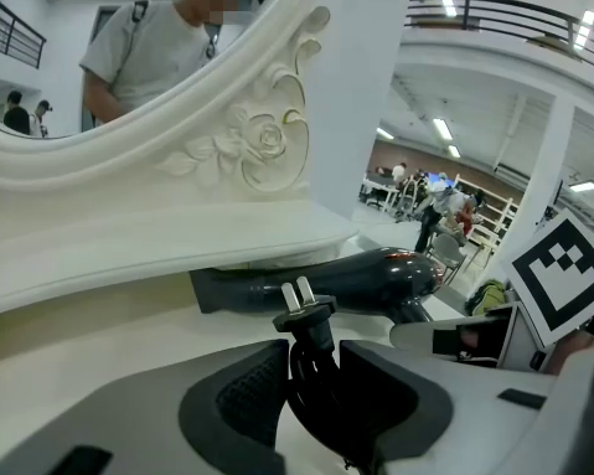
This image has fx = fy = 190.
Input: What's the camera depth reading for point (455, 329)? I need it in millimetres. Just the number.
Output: 106
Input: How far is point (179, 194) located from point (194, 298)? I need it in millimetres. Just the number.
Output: 133
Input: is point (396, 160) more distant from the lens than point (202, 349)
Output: Yes.
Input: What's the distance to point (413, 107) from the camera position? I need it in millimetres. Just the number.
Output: 2877
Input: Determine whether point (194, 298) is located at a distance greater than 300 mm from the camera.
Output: No.
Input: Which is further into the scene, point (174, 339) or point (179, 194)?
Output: point (179, 194)
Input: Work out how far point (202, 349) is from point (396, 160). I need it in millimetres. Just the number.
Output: 5066
